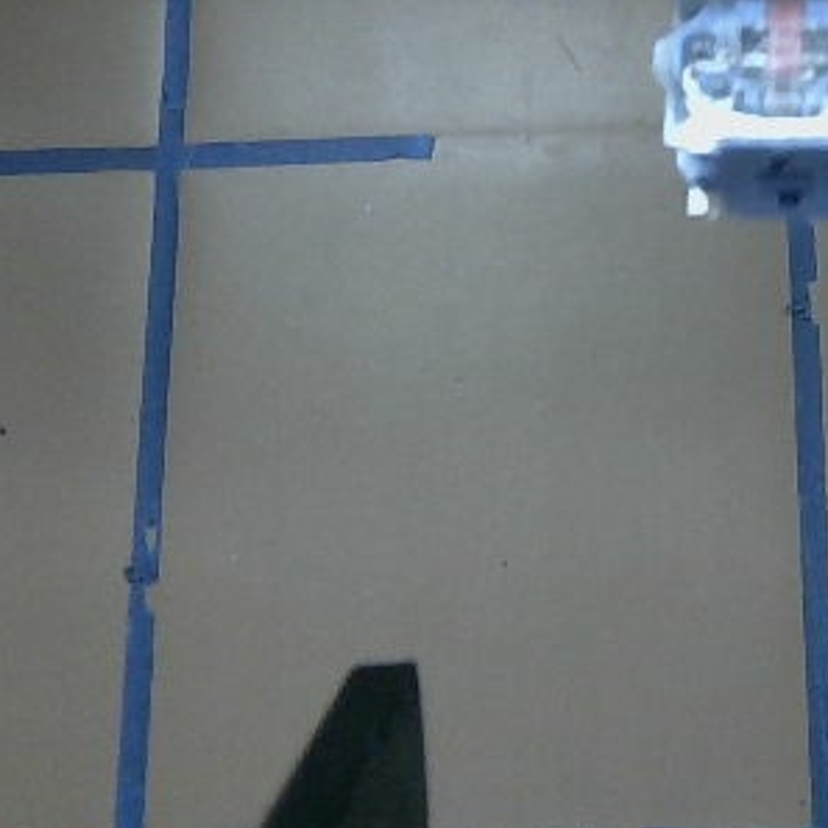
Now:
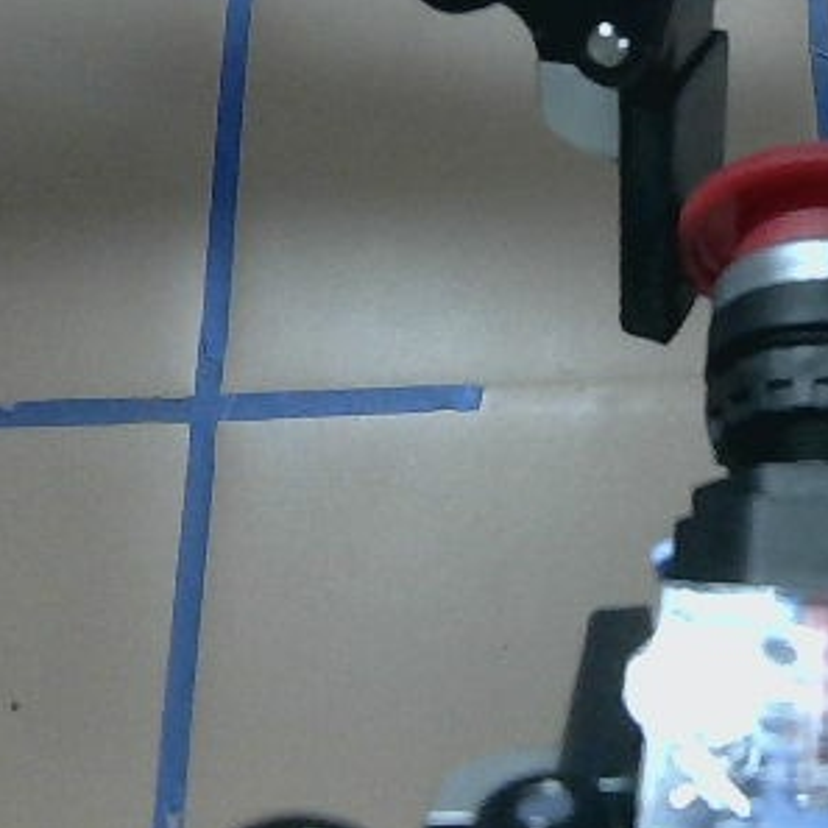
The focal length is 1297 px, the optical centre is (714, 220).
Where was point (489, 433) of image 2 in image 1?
[441, 181]
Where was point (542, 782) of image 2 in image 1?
on the gripper
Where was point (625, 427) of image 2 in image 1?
[574, 176]
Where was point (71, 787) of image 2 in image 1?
[56, 503]
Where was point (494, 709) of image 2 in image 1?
[448, 436]
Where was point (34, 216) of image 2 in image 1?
out of view
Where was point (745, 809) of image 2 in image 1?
moved
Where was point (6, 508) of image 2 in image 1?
out of view
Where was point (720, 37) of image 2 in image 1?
moved
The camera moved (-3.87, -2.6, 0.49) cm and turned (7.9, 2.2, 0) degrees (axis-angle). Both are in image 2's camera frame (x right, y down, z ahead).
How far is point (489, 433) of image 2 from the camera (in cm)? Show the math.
Match in image 1: (441, 181)
Lens distortion: small
Without the rotation = (441, 181) rotated by (-7.9, -2.2, 0) degrees = (387, 361)
Disparity in x = 387 - 489 = -102 px
Pixels from centre = 387 - 714 = -327 px
Depth = (focal length * move right - pixels from centre * move ahead) / disparity = (1297 * (-3.87) - (-327) * 0.49) / (-102) = (-5019.39 - (-160.23)) / (-102) = -4859.16 / (-102) = 47.6 cm
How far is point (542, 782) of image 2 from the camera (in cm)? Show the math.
Match in image 1: it moves with the camera, so can't triangulate
Estimated depth: about 11.8 cm
